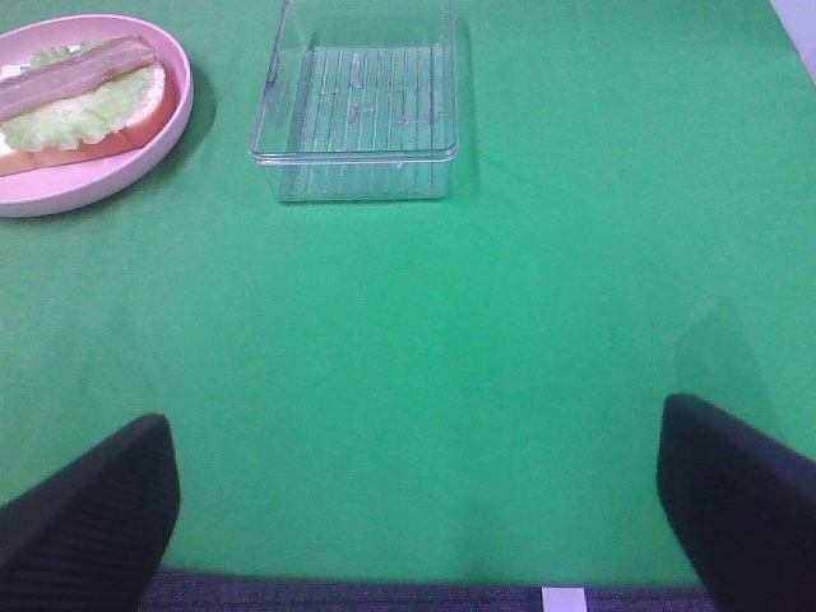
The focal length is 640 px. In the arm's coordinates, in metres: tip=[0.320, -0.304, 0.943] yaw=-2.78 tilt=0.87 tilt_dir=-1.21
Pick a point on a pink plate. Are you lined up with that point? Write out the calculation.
Pink plate: at (64, 188)
Going straight down, the gripper lands at: (396, 563)
Error right in the image ≈ -0.232 m
Error up in the image ≈ 0.248 m
Image right, in the arm's axes = (cos(yaw), sin(yaw)) = (cos(-2.78), sin(-2.78)) = (-0.935, -0.354)
Image up, in the arm's axes = (-sin(yaw), cos(yaw)) = (0.354, -0.935)
Move = error right * image right + error up * image up = -0.232 * (-0.935, -0.354) + 0.248 * (0.354, -0.935) = (0.305, -0.150) m
Goal = tip + move = (0.320, -0.304) + (0.305, -0.150) = (0.625, -0.454) m
Distance to move = sqrt(0.305^2 + (-0.150)^2) = 0.340 m
Lined up (within 0.02 m)? 0.340 >= 0.02, so no
